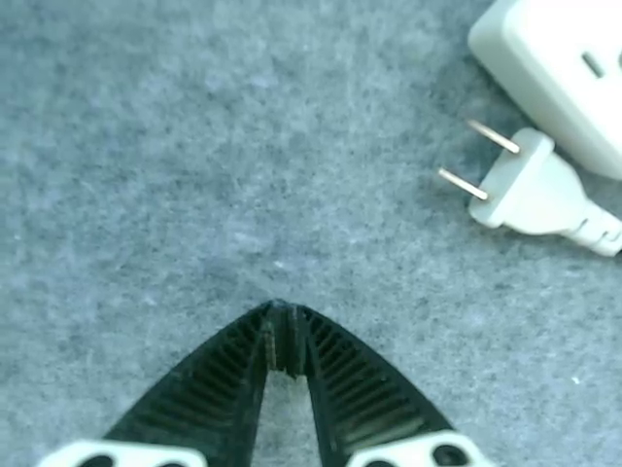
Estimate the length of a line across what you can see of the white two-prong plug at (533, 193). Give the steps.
Physical span ≈ 2.3 cm
Edges: (524, 232), (548, 137)
Span in pixels = √((548 - 524)² + (232 - 137)²) = 98 px
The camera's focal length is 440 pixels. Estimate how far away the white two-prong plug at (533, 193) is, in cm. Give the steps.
Depth = focal length · physical span / span in pixels = 440 · 2.3 / 98 = 10.3 cm
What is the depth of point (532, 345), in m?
0.125
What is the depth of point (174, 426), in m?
0.080
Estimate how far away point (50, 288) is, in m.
0.118
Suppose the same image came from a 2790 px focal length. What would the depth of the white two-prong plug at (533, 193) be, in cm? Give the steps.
Depth = focal length · physical span / span in pixels = 2790 · 2.3 / 98 = 65.5 cm
